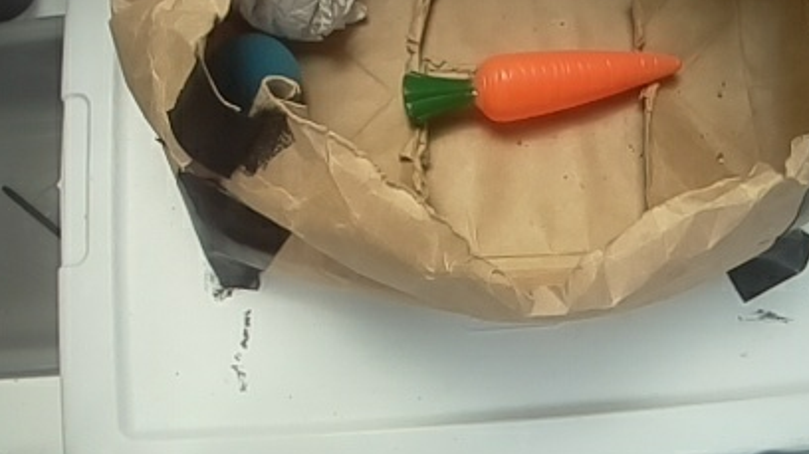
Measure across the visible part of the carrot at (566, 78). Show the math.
Actual size: about 12.7 cm
Edge pixels: (404, 106), (678, 60)
Size in pixels = sqrt((678 - 404)^2 + (106 - 60)^2) = 278 px
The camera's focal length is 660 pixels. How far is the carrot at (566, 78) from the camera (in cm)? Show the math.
Depth = focal length * actual size / size in pixels = 660 * 12.7 / 278 = 30.2 cm
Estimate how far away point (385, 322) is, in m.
0.30
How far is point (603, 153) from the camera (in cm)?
30.4
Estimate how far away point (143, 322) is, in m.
0.30
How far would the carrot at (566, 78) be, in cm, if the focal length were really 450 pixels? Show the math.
Depth = focal length * actual size / size in pixels = 450 * 12.7 / 278 = 20.6 cm
